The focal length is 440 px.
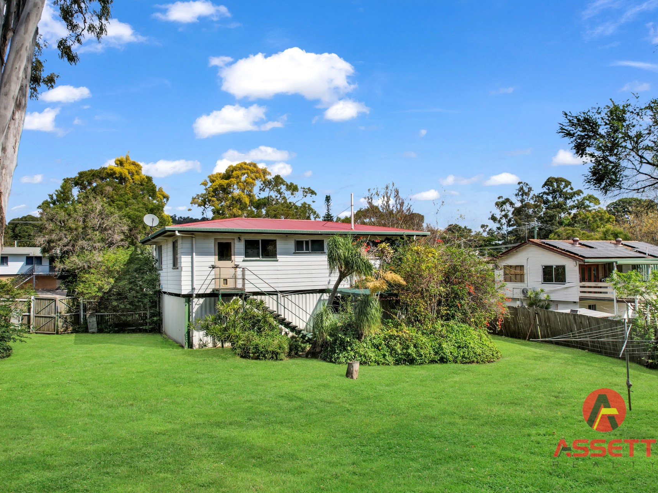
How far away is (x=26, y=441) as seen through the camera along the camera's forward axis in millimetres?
6651

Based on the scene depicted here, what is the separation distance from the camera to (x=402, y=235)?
66.2 ft

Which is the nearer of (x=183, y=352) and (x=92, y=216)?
(x=183, y=352)

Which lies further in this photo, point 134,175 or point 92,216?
point 134,175

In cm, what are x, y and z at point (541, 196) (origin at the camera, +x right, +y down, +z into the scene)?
(2674, -626, 5547)

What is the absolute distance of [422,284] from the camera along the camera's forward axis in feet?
50.7

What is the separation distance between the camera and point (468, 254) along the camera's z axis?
55.0 ft

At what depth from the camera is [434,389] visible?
10.6 metres

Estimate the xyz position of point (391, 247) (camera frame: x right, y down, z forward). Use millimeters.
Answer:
(2561, 35, 17954)

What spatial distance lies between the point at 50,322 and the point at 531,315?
21950 millimetres

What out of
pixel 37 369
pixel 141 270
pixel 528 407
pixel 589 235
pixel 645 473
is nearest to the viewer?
pixel 645 473

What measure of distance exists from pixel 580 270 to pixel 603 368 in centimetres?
1742

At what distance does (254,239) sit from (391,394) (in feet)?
31.2

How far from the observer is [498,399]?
973 cm

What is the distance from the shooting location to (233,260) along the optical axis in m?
17.0

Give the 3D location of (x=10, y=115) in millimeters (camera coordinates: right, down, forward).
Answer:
(-3716, -1532, 5006)

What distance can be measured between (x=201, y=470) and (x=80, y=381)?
21.3 feet

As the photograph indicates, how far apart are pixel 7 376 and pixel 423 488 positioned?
1073cm

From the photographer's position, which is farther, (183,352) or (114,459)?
(183,352)

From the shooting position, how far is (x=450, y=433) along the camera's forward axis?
24.2ft

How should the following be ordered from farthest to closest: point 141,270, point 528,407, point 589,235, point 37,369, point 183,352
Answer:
point 589,235 → point 141,270 → point 183,352 → point 37,369 → point 528,407

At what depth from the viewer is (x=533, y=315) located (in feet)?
64.7

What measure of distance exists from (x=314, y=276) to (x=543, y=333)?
404 inches
